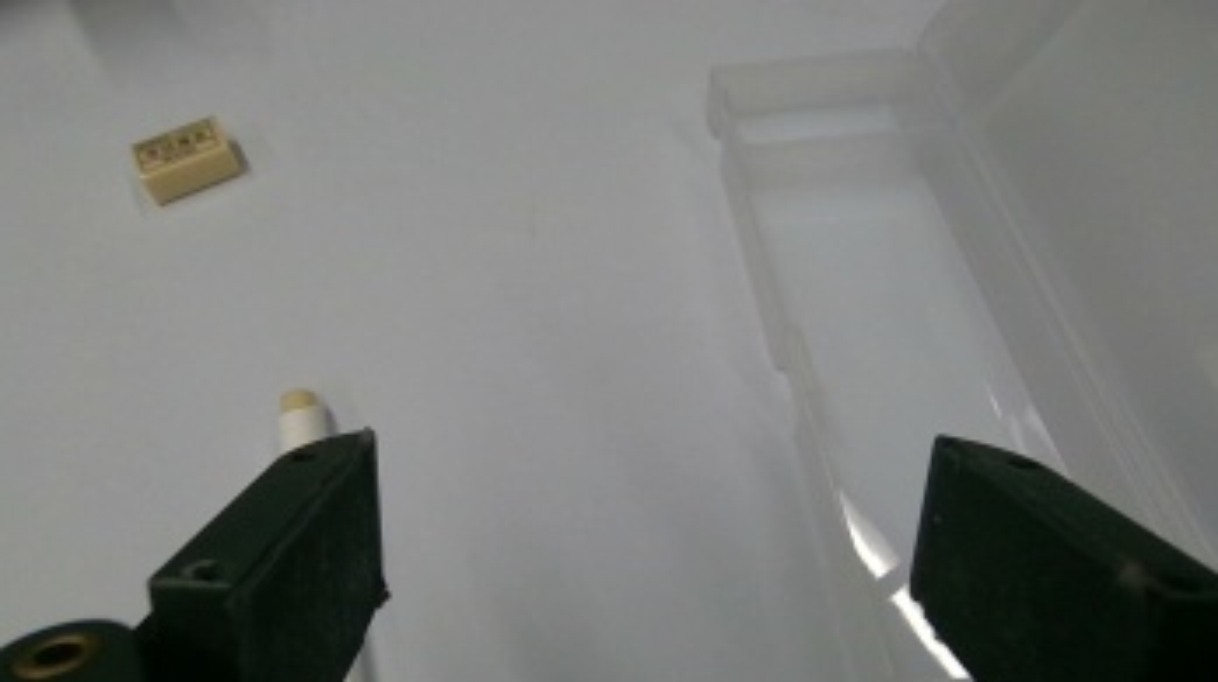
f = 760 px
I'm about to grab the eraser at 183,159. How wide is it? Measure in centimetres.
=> 3.1
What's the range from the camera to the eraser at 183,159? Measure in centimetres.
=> 26.7
